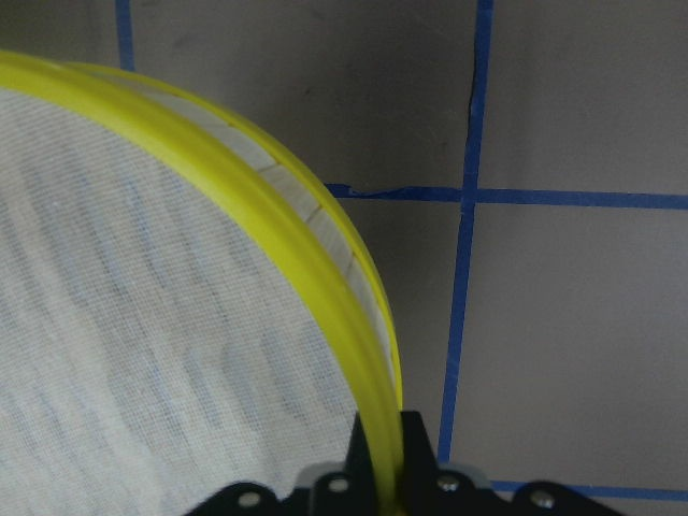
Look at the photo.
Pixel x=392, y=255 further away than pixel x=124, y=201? Yes
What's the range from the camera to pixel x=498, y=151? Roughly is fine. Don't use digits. Thirty-four centimetres
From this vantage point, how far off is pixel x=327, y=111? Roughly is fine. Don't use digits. Thirty-four centimetres
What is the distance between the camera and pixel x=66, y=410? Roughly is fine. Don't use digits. Seventeen centimetres
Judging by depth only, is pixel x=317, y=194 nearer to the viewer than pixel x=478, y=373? Yes
